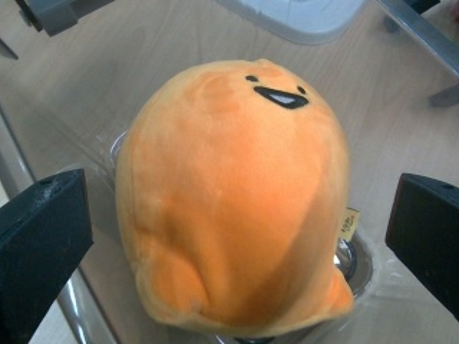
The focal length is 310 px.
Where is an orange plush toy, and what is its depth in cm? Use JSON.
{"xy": [233, 164], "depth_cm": 12.4}
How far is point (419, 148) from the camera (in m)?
0.243
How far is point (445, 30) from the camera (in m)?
0.276
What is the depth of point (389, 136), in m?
0.247
